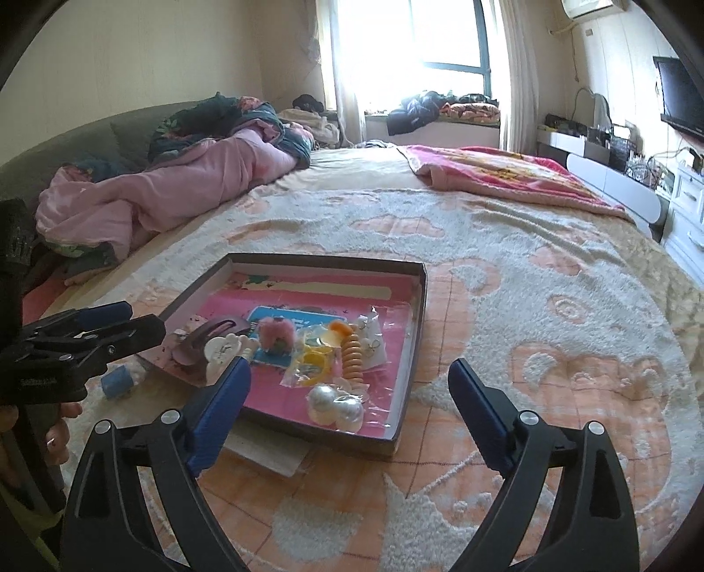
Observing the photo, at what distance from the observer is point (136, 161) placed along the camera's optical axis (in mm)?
963

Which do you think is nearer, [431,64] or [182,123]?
[182,123]

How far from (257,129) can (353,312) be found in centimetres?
101.9

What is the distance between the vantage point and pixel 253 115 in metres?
1.01

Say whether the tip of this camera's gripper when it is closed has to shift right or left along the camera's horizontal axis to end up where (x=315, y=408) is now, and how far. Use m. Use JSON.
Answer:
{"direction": "left", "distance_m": 0.025}

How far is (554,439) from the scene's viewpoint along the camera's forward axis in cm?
5.3

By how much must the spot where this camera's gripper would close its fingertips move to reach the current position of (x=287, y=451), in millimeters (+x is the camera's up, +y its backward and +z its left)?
(-81, -38, 46)

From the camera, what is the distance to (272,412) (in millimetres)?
211

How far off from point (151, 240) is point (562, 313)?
3.023 ft

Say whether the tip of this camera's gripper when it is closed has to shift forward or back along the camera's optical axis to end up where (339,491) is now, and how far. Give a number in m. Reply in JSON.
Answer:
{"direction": "forward", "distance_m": 0.020}

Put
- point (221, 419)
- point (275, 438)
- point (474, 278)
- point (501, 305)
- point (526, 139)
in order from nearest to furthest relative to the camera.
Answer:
point (221, 419), point (275, 438), point (501, 305), point (474, 278), point (526, 139)

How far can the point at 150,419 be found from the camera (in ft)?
0.63

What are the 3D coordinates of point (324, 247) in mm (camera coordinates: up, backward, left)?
(71, -460, 41)

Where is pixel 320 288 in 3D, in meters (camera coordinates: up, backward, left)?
(0.000, -0.355, 0.037)

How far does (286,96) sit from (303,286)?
2.83 m

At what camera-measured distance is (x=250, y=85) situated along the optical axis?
205.3 cm

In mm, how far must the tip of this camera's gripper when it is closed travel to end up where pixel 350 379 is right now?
88

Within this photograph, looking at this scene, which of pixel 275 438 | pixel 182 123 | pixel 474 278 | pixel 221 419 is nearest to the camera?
pixel 221 419

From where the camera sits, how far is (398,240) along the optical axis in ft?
1.49

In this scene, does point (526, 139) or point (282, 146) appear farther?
point (526, 139)

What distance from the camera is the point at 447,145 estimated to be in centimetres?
227.7

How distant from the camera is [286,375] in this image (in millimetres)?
220

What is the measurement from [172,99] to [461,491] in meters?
2.31

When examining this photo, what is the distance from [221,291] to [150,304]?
0.492 feet

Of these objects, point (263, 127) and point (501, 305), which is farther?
point (263, 127)

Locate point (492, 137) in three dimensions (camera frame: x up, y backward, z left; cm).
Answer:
(151.0, -210.8, -142.6)

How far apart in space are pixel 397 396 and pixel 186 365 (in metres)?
0.20
